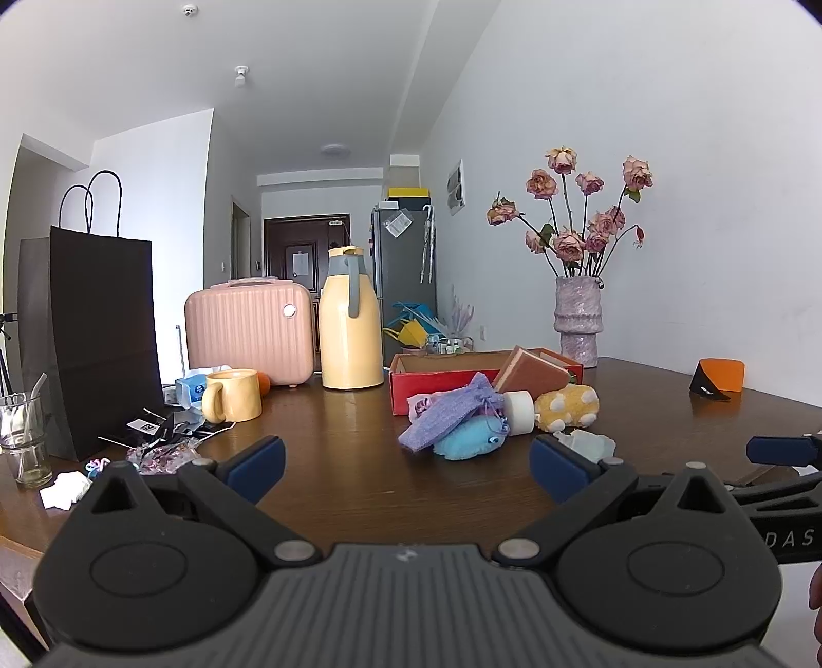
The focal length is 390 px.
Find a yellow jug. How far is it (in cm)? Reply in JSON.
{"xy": [351, 328], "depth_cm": 80.8}
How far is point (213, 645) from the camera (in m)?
0.033
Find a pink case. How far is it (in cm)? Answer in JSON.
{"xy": [249, 334], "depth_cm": 80.9}
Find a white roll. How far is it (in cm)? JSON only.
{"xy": [519, 410], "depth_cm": 47.9}
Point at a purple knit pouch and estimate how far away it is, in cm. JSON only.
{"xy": [449, 414], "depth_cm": 43.4}
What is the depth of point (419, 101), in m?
2.780
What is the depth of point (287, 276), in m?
4.997
